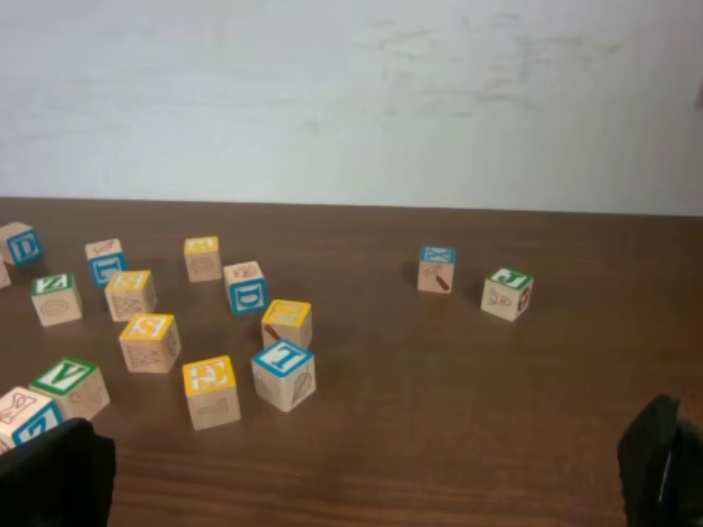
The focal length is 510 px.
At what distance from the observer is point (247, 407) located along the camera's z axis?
33.7cm

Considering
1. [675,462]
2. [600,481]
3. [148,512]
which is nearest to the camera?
[675,462]

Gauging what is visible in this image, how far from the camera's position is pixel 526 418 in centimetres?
33.2

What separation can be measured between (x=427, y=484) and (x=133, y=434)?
18.5cm

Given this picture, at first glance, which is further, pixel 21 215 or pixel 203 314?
pixel 21 215

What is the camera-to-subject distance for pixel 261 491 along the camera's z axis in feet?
0.922

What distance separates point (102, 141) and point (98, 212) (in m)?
0.089

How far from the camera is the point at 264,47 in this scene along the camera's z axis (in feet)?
1.836

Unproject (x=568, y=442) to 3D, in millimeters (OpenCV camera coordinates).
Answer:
(135, 112, 316)

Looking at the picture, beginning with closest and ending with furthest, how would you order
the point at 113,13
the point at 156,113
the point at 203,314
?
1. the point at 203,314
2. the point at 113,13
3. the point at 156,113

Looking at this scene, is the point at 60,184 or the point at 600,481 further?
the point at 60,184

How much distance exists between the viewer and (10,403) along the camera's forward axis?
288mm

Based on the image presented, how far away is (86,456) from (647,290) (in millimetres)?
506

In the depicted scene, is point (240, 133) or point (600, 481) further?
point (240, 133)

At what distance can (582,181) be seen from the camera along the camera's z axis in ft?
2.022

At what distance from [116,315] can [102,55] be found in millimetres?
332

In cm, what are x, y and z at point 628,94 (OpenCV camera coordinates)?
(30.9, -18.8, 56.4)

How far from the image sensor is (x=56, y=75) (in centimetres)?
58.5

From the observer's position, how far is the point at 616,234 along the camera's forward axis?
1.900 ft

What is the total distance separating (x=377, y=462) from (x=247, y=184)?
43.1 cm

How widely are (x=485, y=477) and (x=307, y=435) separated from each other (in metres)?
0.109

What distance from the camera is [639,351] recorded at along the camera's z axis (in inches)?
15.57

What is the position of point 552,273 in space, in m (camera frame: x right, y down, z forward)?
(0.198, 0.010, 0.499)
